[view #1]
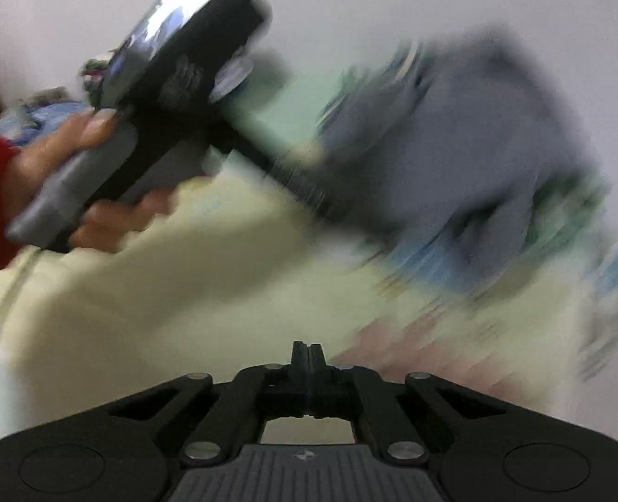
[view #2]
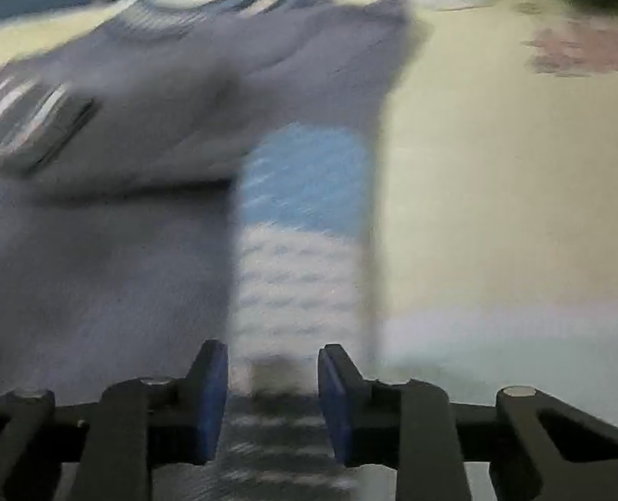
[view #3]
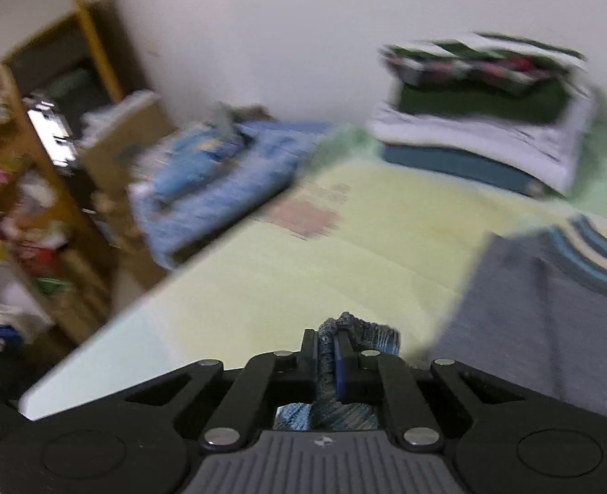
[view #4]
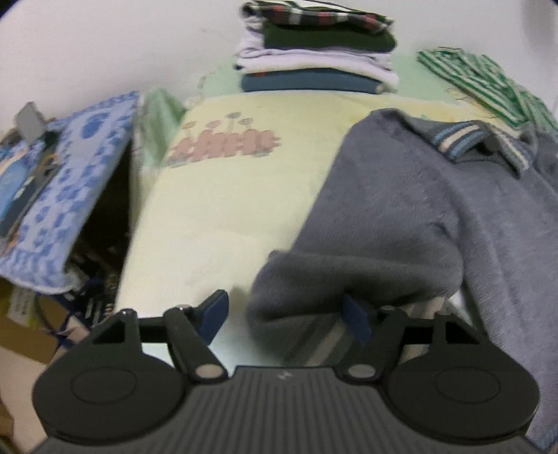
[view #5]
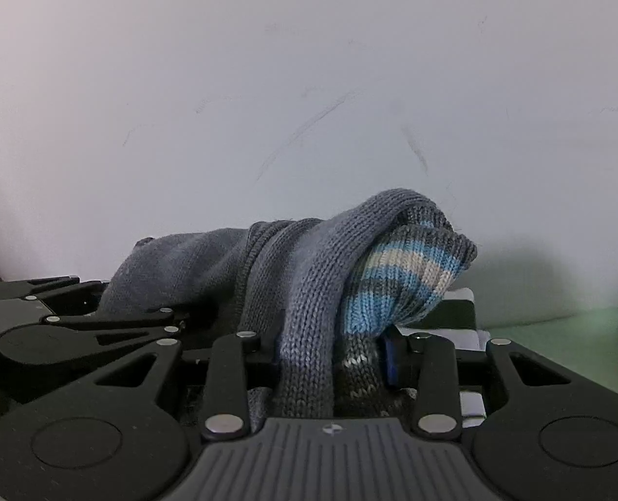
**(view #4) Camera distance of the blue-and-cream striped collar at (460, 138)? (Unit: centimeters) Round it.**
around 25 centimeters

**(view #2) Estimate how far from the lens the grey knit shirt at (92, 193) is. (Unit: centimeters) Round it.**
around 28 centimeters

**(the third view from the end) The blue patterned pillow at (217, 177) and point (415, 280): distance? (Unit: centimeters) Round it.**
around 54 centimeters

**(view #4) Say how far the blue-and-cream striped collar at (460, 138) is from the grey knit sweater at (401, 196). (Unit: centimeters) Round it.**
around 14 centimeters

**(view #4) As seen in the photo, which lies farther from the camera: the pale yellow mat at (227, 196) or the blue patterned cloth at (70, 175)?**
the blue patterned cloth

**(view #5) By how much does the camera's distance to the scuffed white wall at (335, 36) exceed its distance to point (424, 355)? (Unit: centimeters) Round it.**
around 16 centimeters

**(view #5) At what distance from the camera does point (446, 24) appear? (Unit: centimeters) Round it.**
around 21 centimeters

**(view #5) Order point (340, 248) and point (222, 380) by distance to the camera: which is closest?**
point (222, 380)

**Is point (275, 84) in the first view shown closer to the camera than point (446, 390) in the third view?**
no

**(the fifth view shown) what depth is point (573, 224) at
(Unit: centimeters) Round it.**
around 27 centimeters

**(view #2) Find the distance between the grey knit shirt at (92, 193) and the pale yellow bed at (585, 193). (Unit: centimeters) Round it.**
around 24 centimeters

